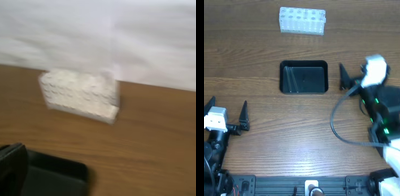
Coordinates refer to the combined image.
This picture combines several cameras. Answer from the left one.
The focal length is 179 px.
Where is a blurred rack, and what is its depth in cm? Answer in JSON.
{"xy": [82, 94], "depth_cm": 40.3}
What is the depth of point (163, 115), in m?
0.45
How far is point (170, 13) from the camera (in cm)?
41.7
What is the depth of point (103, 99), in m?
0.39
